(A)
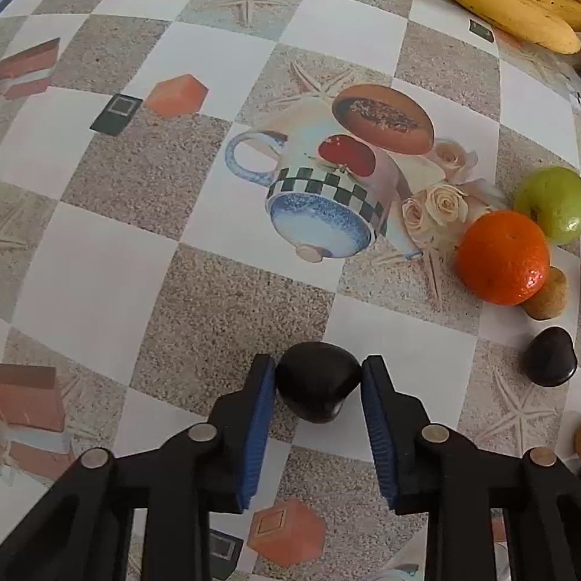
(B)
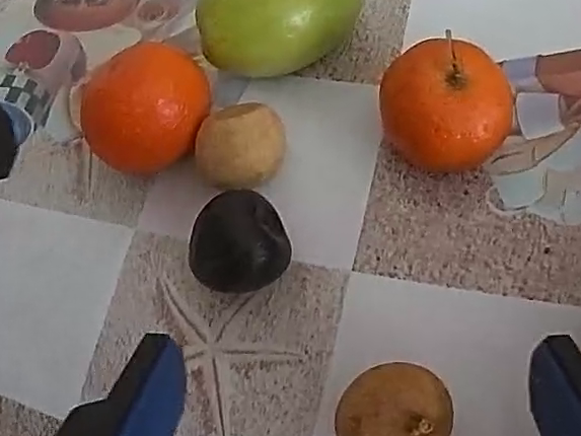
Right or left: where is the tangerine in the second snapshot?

left

